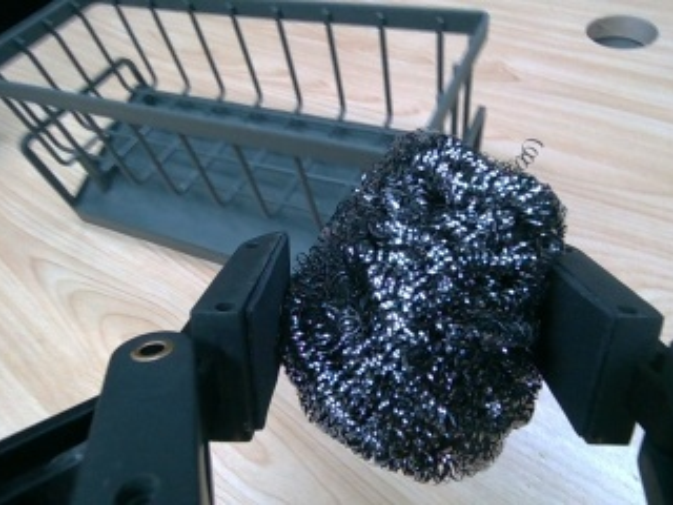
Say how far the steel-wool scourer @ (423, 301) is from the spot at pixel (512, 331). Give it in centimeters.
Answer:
They're about 1.7cm apart.
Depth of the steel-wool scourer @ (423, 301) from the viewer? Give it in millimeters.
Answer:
It's about 76mm away.
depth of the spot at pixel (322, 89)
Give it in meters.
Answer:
0.346m.
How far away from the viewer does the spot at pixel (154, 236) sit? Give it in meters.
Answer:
Its depth is about 0.268m.
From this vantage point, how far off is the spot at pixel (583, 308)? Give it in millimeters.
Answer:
About 72mm.
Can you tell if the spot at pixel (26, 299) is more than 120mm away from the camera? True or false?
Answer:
True
